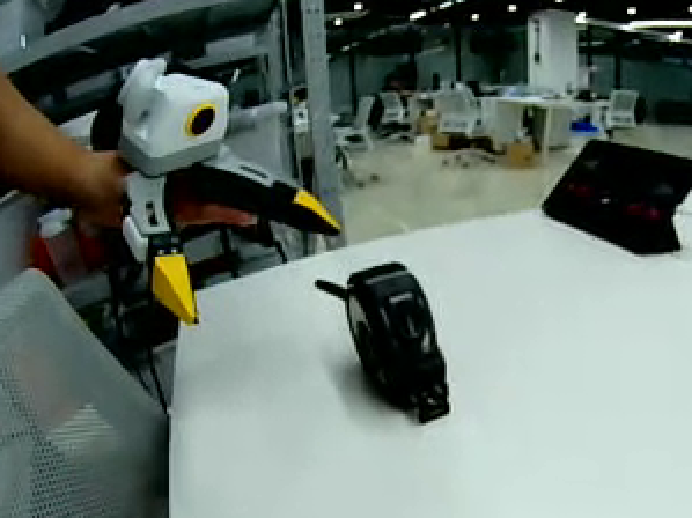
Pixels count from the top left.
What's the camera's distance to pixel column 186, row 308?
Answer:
~0.284 meters
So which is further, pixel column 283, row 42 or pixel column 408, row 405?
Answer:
pixel column 283, row 42
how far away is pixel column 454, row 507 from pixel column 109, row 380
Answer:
~0.272 meters
